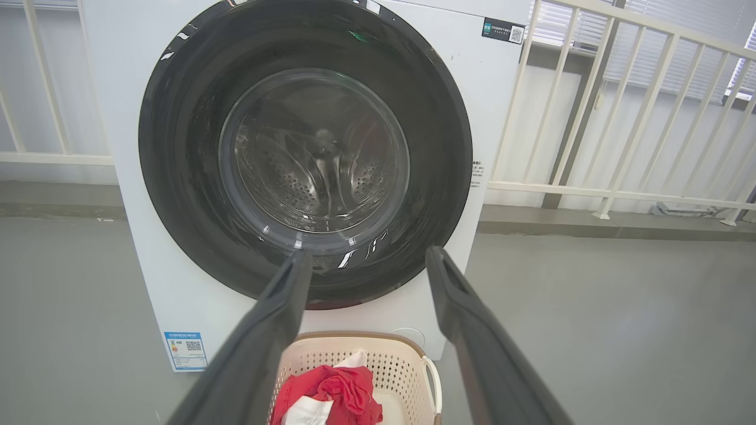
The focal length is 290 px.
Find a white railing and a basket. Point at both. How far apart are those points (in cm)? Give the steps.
White railing: pixel (678, 193), depth ~ 171.3 cm
Basket: pixel (405, 393), depth ~ 56.9 cm
Gap in the image plane ~ 187.4 cm
Depth gap = 171.3 - 56.9 = 114.4 cm
Straight-line distance = sqrt(gap in the image plane**2 + depth gap**2) = sqrt(187.4**2 + 114.4**2) = 219.6 cm
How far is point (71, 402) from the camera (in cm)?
51.1
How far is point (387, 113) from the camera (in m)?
0.43
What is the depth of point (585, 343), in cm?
78.0
